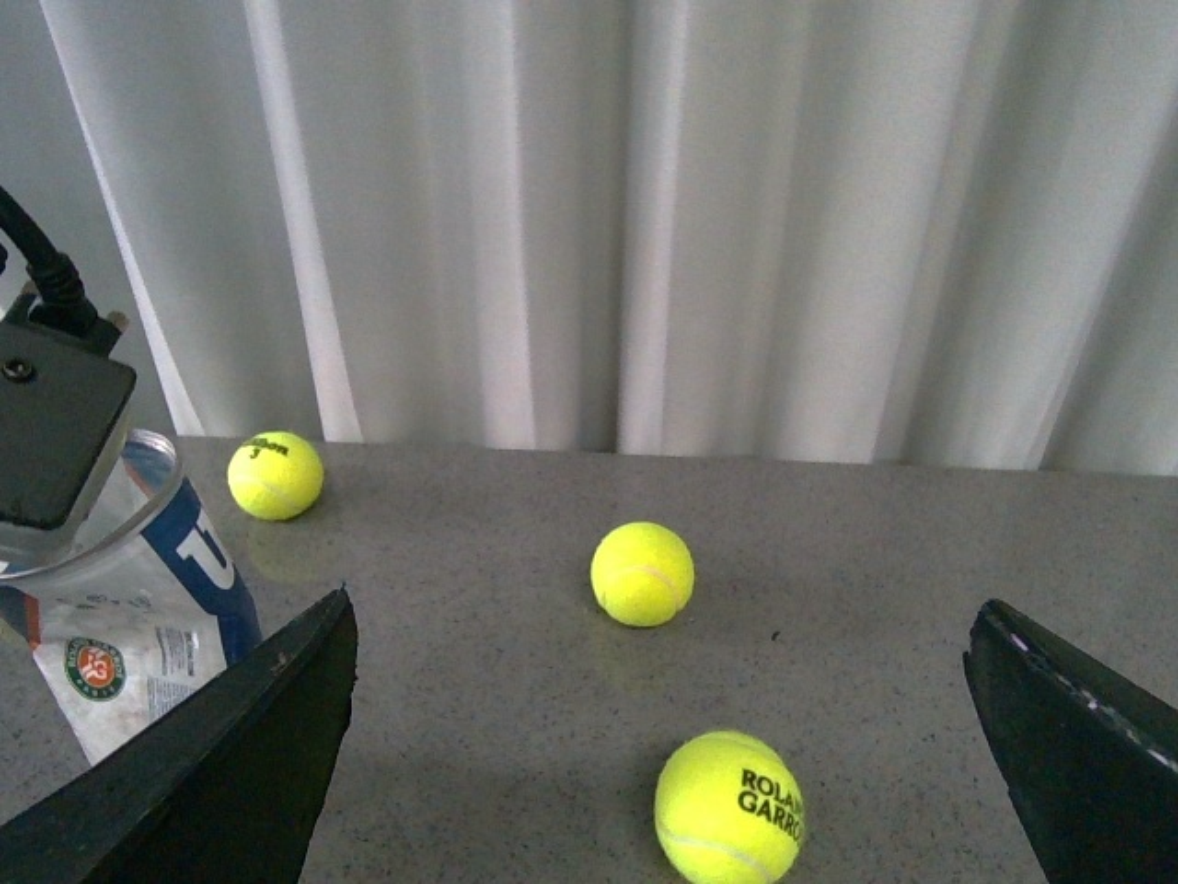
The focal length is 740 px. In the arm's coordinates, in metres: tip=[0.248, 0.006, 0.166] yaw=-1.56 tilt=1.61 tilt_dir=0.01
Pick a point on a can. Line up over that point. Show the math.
Can: at (148, 636)
Going straight down, the gripper lands: below the image
Gap right in the image: about -0.169 m
Gap up in the image: about 0.121 m
Image right, in the arm's axes = (cos(yaw), sin(yaw)) = (cos(-1.56), sin(-1.56)) = (0.011, -1.000)
Image up, in the arm's axes = (-sin(yaw), cos(yaw)) = (1.000, 0.011)
Move = gap right * image right + gap up * image up = -0.169 * (0.011, -1.000) + 0.121 * (1.000, 0.011) = (0.119, 0.170) m
New position = tip + move = (0.248, 0.006) + (0.119, 0.170) = (0.367, 0.176) m
Distance to move = sqrt(0.119^2 + 0.170^2) = 0.208 m
Lined up to begin with (within 0.02 m)? 0.208 >= 0.02, so no
